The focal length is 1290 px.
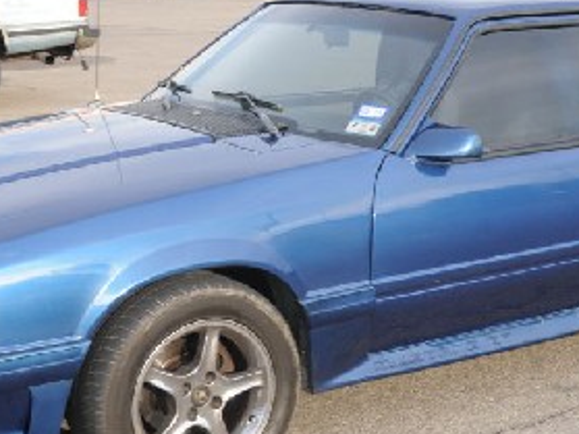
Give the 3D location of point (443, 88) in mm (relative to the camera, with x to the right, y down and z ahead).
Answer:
(530, -444, 4422)

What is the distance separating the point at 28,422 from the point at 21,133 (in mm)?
1460

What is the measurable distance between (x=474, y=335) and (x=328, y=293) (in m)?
0.70

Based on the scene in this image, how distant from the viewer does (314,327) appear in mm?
4058

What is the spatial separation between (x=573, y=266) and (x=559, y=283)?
3.2 inches

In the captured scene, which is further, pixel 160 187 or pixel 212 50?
pixel 212 50

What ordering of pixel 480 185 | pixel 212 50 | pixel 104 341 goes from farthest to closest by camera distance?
pixel 212 50
pixel 480 185
pixel 104 341

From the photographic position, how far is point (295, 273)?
396cm

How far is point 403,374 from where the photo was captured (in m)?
4.55

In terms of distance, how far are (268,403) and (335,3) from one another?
72.2 inches

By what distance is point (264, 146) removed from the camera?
429 cm

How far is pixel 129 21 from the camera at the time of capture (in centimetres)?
2479

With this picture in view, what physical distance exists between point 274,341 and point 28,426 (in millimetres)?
785

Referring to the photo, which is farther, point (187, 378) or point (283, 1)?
point (283, 1)

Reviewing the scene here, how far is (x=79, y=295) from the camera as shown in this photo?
3.60m

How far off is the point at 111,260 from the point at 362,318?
0.91 meters

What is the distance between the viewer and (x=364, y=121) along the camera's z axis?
4.38 m

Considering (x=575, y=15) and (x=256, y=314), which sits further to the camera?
(x=575, y=15)

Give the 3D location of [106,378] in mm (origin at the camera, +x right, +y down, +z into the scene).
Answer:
(-513, 455, 3637)

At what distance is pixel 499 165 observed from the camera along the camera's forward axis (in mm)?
4419

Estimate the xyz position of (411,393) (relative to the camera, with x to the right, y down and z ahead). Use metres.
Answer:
(0.46, 0.66, 4.81)

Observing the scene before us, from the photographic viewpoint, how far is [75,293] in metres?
3.60

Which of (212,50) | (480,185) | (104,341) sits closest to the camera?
(104,341)
